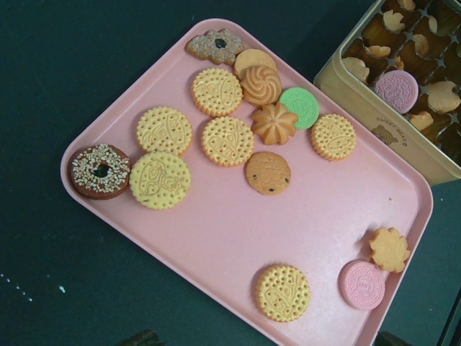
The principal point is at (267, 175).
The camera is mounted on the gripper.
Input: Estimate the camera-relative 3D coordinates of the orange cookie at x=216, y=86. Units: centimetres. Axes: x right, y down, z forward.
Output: (-4.7, -8.3, 29.2)
